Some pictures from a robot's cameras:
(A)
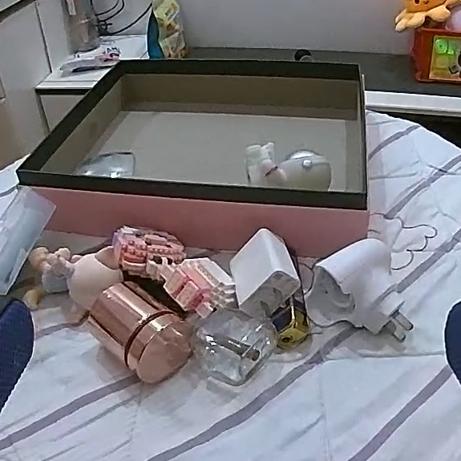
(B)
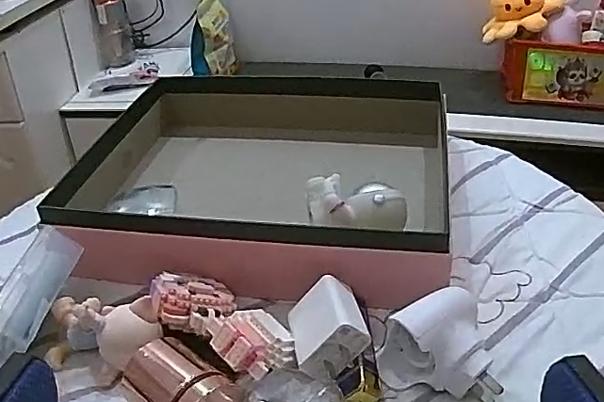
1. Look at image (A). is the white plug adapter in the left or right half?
right
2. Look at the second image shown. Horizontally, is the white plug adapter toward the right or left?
right
